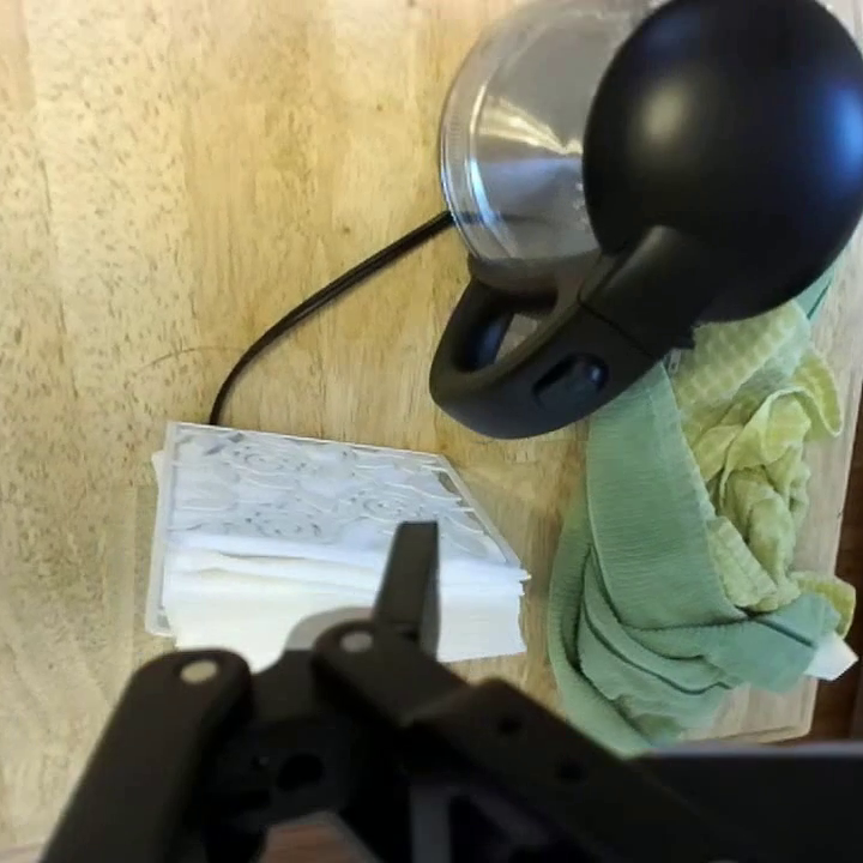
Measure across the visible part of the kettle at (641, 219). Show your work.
Physical size ≈ 17.4 cm
Endpoints: (453, 219), (858, 219)
Size in pixels = 858 - 453 = 405 px
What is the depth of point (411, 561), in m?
0.139
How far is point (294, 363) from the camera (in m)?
0.484
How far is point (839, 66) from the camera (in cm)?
31.0
